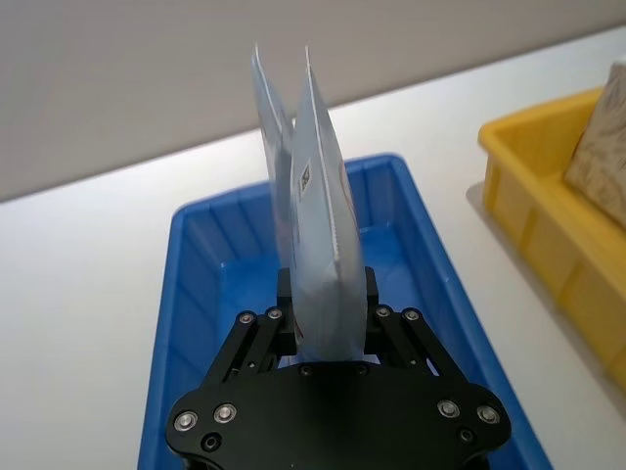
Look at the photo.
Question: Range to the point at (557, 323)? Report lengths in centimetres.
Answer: Roughly 25.6 cm.

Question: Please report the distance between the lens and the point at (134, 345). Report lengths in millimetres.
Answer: It's roughly 306 mm from the lens.

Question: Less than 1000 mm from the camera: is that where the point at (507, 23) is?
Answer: Yes.

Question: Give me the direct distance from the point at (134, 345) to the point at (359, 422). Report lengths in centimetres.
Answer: Straight line: 26.0 cm.

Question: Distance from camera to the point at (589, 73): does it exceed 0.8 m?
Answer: No.

